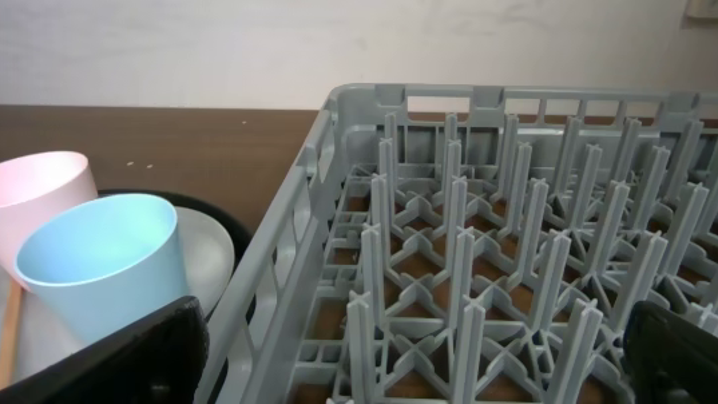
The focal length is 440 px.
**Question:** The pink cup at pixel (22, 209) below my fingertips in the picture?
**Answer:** No.

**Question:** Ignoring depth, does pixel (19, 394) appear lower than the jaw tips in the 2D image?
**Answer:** Yes.

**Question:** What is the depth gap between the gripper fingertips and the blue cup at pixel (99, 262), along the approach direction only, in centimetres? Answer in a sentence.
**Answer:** Projected onto the approach axis, the distance from the fingertips to the blue cup at pixel (99, 262) comes to 14.7 centimetres.

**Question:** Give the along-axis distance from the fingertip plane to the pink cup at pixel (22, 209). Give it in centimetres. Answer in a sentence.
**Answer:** Projected onto the approach axis, the distance from the fingertips to the pink cup at pixel (22, 209) comes to 15.8 centimetres.

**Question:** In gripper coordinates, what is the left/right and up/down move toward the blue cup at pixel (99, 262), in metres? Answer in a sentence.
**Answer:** In gripper coordinates, pointing the fingers straight at the blue cup at pixel (99, 262) calls for a shift of 0.197 metres to the left and 0.100 metres down.

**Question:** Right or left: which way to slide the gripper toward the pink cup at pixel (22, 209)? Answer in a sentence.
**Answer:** The side of the gripper that the pink cup at pixel (22, 209) is on is the left.

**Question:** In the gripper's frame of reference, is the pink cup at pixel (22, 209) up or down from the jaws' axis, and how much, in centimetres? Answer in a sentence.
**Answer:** The gripper's vertical error to the pink cup at pixel (22, 209), expressed in its own frame, is 6.7 centimetres down.

